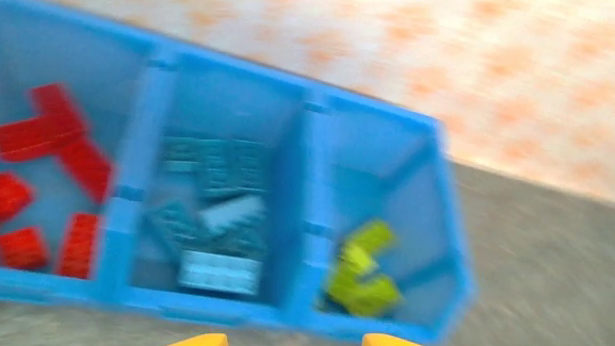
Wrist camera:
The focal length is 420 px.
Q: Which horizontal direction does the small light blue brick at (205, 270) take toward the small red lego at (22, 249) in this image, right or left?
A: Left
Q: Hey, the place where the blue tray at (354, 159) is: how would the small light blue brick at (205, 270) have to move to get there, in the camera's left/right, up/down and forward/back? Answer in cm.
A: 15.5cm right, then 11.3cm up, then 15.5cm forward
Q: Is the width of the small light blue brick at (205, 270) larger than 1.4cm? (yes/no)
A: Yes
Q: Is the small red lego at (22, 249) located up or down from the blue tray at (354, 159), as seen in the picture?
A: Down
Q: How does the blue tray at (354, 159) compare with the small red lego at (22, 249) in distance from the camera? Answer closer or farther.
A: Farther
